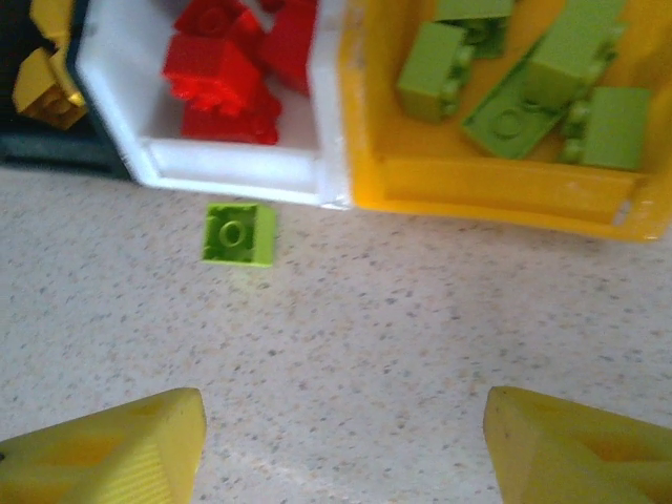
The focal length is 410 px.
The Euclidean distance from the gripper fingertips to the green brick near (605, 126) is 14.5cm.
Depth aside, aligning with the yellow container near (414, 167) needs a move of 2.9cm right and 3.1cm up.
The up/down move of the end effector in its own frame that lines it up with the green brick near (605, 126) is 4.8cm up.
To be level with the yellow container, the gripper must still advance 9.6cm.
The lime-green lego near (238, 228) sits 14.3cm from the gripper's fingertips.
